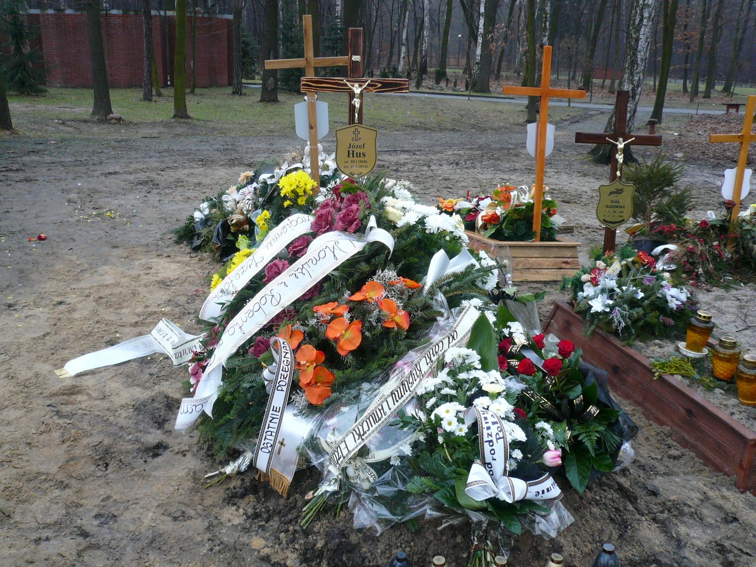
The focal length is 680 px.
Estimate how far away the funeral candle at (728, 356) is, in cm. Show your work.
Opposite edges: (730, 337), (720, 380)
Actual span ≈ 18.6 cm
Apparent span = √((730 − 720)² + (380 − 337)²) = 44 px
Depth = focal length × actual span ÷ apparent span = 680 × 18.6 ÷ 44 = 287.5 cm
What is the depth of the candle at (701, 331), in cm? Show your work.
Opposite edges: (706, 312), (691, 351)
Actual span ≈ 19.6 cm
Apparent span = √((706 − 691)² + (351 − 312)²) = 42 px
Depth = focal length × actual span ÷ apparent span = 680 × 19.6 ÷ 42 = 317.3 cm
